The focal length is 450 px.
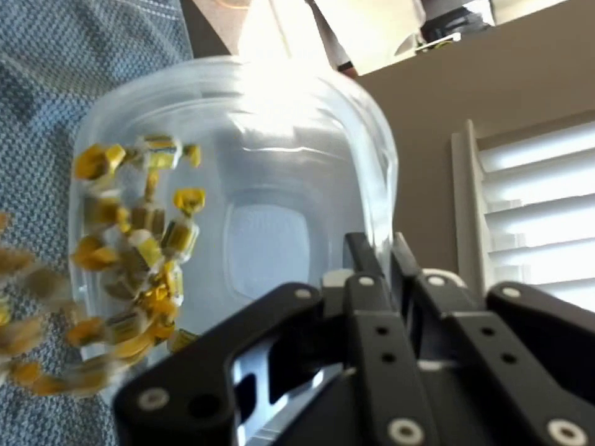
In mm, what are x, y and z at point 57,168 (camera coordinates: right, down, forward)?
(-154, -35, 292)

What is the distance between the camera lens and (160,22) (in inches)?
15.61

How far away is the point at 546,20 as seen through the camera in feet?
2.414

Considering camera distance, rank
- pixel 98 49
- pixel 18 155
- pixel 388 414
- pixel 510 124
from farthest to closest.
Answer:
pixel 510 124 → pixel 98 49 → pixel 18 155 → pixel 388 414

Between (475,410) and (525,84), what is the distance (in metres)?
0.754

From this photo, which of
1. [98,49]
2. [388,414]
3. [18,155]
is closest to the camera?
[388,414]

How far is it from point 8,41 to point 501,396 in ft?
1.073

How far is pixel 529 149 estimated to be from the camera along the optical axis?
0.687m

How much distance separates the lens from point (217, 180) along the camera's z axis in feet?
0.762

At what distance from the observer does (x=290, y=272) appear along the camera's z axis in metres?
0.226

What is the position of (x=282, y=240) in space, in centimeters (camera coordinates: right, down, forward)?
(-0.7, 0.9, 22.9)

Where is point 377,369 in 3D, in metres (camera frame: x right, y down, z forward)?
(0.015, 0.028, 0.086)

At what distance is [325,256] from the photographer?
220mm

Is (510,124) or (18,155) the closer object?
(18,155)

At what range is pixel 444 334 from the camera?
108 millimetres

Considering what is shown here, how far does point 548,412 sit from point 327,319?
58 mm

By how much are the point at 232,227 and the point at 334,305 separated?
0.393 feet

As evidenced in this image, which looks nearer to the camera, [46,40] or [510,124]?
[46,40]

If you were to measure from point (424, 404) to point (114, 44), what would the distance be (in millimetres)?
359

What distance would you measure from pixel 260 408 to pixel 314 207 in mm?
128

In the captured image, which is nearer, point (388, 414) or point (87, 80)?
point (388, 414)

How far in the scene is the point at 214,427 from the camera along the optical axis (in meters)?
0.086

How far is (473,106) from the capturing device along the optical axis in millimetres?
746
